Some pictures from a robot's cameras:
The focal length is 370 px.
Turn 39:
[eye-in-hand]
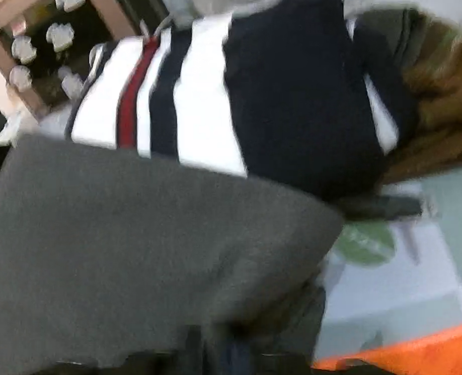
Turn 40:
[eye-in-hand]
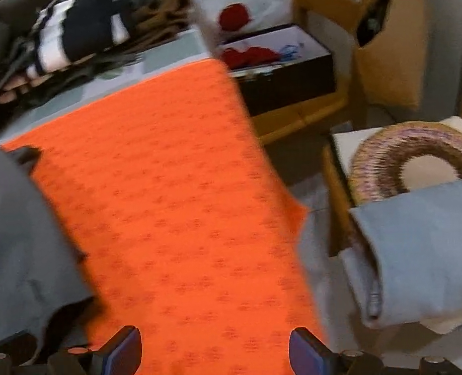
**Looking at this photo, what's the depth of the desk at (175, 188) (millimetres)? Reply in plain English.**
I'd estimate 347 millimetres.

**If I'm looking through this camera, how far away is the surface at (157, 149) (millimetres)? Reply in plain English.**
Roughly 395 millimetres from the viewpoint.

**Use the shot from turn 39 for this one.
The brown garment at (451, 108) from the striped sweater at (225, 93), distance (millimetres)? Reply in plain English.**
~155 millimetres

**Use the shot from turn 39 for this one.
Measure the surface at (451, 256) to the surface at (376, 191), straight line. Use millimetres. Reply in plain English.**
About 66 millimetres apart.

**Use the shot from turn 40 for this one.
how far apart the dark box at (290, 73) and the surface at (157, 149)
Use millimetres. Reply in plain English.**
That's roughly 604 millimetres.

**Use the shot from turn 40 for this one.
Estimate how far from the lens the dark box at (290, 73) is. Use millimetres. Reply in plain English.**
Looks like 897 millimetres.

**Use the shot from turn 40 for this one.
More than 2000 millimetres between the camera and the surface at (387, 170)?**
Nope

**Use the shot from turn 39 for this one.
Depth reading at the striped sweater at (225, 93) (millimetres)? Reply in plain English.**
235 millimetres, roughly.

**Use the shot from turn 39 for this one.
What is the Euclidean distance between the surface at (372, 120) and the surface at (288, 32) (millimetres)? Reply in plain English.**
91 millimetres or so.

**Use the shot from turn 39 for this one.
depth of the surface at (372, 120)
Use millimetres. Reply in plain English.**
Somewhere near 202 millimetres.

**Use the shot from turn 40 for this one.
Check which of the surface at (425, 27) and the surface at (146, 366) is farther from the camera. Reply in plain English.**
The surface at (425, 27), it's more distant.

